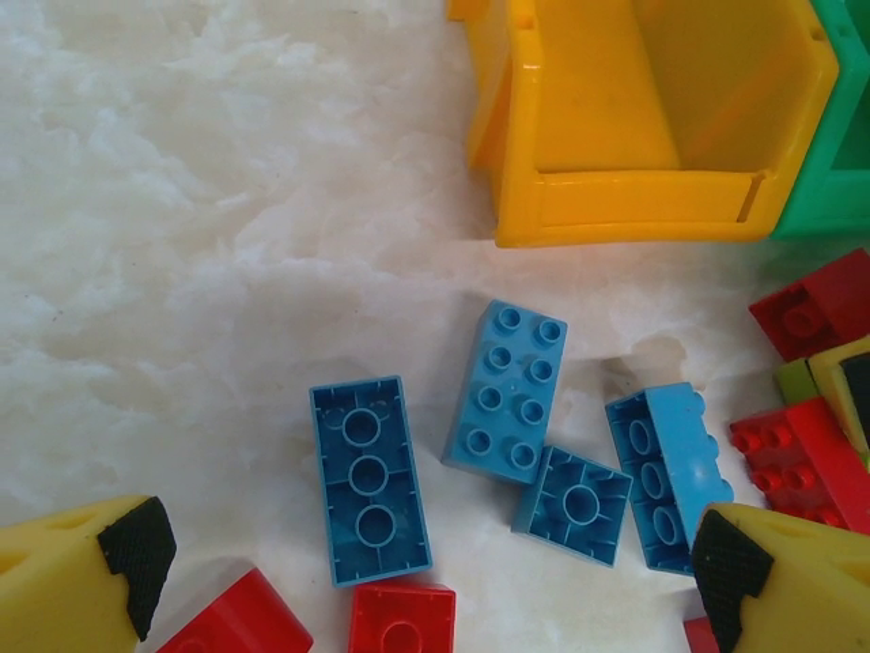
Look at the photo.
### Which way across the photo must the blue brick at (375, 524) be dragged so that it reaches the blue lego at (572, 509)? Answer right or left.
right

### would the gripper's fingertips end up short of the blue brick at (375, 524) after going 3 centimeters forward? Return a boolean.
true

